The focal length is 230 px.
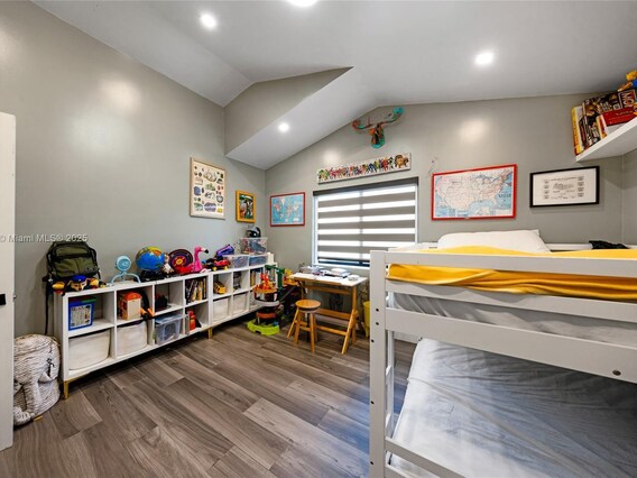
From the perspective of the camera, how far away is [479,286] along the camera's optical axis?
2.68ft

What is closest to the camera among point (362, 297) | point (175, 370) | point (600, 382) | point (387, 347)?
point (387, 347)

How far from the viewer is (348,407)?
160 cm

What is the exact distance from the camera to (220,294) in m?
2.72

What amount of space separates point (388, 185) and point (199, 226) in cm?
242

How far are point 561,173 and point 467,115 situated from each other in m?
0.97

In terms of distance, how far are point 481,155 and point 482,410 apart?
7.35 ft

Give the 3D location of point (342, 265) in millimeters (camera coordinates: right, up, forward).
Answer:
(309, -369, 3263)

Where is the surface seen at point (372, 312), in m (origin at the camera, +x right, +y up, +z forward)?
(0.22, -0.31, 1.00)

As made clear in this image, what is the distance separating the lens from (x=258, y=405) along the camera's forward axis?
1.57 m

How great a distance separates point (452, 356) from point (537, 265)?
1097 millimetres

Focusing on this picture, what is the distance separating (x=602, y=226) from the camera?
6.86 ft

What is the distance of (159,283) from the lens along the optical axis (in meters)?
2.11

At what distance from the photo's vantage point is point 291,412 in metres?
1.53

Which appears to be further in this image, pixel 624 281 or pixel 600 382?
pixel 600 382

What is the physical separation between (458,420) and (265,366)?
149 cm

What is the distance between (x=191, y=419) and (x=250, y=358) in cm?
74

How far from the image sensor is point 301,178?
3453 millimetres

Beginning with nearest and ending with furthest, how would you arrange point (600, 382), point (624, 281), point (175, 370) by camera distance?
point (624, 281), point (600, 382), point (175, 370)

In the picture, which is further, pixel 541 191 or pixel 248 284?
pixel 248 284

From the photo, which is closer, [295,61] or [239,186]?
[295,61]

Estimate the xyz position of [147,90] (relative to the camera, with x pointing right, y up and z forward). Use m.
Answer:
(-1.81, 1.56, 2.31)

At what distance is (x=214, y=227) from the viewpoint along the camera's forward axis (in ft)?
9.88
